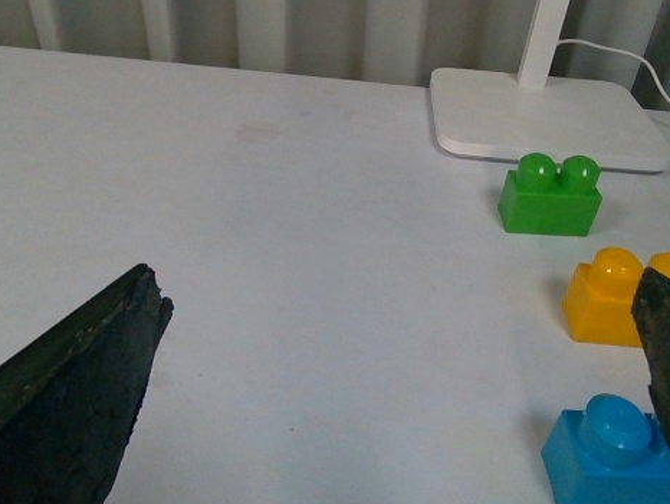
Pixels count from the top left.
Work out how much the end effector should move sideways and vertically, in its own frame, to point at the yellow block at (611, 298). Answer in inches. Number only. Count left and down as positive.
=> (-5.8, 5.9)
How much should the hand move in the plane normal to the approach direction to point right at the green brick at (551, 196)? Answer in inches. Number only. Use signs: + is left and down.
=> (-5.6, 5.6)
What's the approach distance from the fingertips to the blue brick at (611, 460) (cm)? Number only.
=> 6.7
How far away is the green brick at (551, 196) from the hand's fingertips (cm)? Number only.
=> 33.5
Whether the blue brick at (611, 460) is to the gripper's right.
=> yes
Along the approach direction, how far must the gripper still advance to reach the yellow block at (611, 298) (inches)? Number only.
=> 6.6
